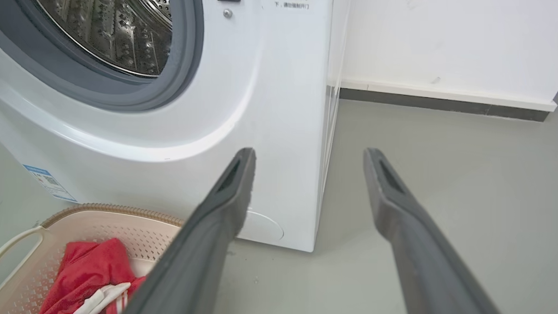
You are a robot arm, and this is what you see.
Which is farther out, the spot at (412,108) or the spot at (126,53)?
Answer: The spot at (412,108) sits farther back.
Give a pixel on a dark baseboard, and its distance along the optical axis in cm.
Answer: (439,102), 85.2 cm
